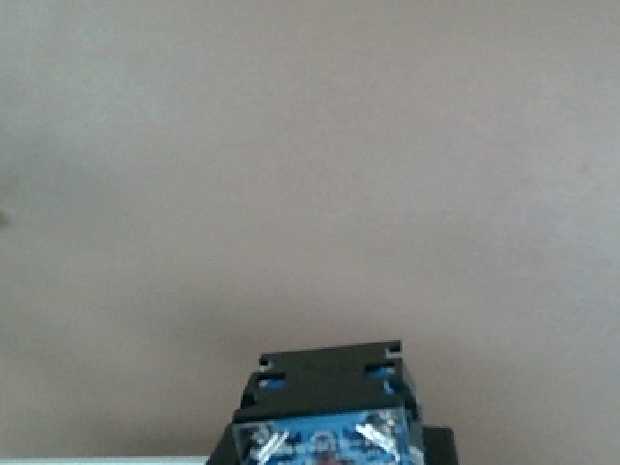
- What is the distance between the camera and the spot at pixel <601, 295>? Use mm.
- 443 mm
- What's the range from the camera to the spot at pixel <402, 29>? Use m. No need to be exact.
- 0.49 m
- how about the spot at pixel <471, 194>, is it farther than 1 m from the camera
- No
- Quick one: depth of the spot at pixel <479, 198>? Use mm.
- 469 mm
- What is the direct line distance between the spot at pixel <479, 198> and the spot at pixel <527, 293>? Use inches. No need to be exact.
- 3 in
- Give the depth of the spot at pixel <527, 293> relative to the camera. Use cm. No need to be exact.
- 46 cm
